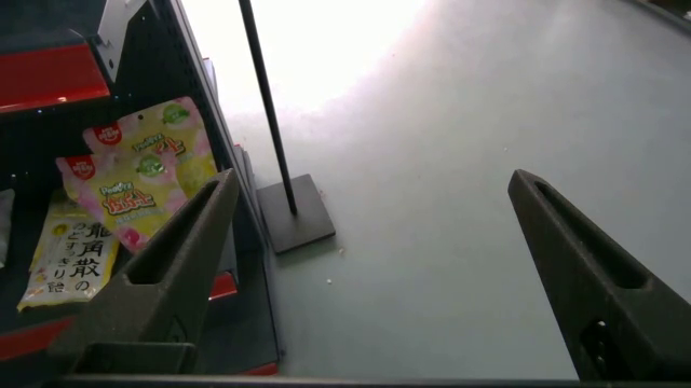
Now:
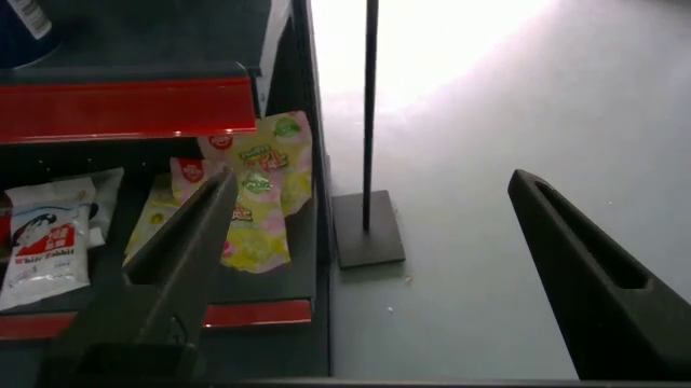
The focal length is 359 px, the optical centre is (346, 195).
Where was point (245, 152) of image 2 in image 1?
[138, 144]
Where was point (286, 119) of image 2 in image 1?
[173, 106]
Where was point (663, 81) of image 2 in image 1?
[530, 40]
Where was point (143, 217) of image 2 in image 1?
[44, 231]
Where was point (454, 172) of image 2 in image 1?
[368, 147]
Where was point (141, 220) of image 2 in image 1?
[44, 235]
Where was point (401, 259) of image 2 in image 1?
[331, 233]
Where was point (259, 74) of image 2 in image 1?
[100, 42]
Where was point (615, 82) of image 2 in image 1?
[494, 46]
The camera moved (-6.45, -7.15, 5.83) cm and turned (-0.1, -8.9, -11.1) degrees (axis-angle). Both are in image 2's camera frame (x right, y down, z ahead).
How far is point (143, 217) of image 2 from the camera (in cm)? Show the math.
In image 1: (44, 231)
Lens distortion: small
Without the rotation = (44, 231) rotated by (0.1, 8.9, 11.1) degrees = (128, 179)
Shift in y = 179 − 217 = -38 px
Pixels from centre = 179 − 195 = -16 px
Depth = (focal length × move down − pixels from centre × move ahead) / shift = (359 × (-7.15) − (-16) × 5.83) / (-38) = (-2566.85 − (-93.28)) / (-38) = -2473.57 / (-38) = 65.1 cm
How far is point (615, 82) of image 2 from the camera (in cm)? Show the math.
In image 1: (494, 46)
Lens distortion: small
Without the rotation = (494, 46) rotated by (0.1, 8.9, 11.1) degrees = (594, 72)
Shift in x = 594 − 615 = -21 px
Pixels from centre = 594 − 346 = 248 px
Depth = (focal length × move right − pixels from centre × move ahead) / shift = (359 × (-6.45) − 248 × 5.83) / (-21) = (-2315.55 − 1445.84) / (-21) = -3761.39 / (-21) = 179.1 cm
